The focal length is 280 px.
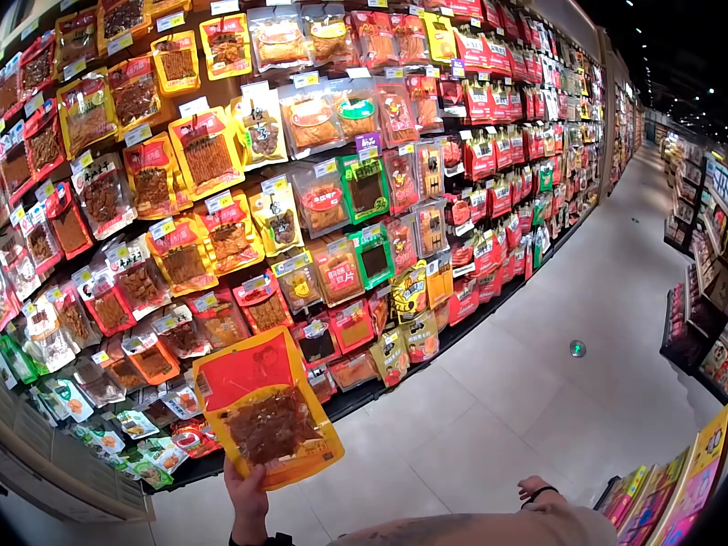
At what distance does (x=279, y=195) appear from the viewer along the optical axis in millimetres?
893

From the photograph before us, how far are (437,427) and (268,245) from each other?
1316 mm

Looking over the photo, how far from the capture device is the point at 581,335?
5.737ft

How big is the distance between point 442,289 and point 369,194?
754 millimetres

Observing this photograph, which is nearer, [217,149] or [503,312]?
[217,149]

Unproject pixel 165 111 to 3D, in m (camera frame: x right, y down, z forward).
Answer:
(-0.569, -0.465, 0.554)

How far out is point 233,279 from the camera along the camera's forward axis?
91.5cm

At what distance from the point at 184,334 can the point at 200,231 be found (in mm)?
402

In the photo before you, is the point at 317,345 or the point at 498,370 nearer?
the point at 317,345

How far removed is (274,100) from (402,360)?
144.8cm

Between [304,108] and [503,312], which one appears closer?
[304,108]

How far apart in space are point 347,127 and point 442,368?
4.892 feet

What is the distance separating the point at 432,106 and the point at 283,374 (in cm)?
114.7

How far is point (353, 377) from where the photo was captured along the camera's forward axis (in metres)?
1.486

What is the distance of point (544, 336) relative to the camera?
1740 mm

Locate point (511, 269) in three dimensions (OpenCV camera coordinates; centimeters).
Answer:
(120.2, -2.4, 205.9)

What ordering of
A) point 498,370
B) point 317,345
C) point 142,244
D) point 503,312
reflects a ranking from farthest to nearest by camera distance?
1. point 503,312
2. point 498,370
3. point 317,345
4. point 142,244

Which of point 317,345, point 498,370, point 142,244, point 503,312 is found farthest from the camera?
point 503,312

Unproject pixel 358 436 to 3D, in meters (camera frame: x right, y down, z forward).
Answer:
(-0.024, 0.947, 1.417)

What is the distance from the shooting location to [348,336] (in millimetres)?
1322

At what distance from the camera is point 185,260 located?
0.776 m

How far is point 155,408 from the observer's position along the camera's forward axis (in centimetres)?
90.9

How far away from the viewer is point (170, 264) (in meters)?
0.760
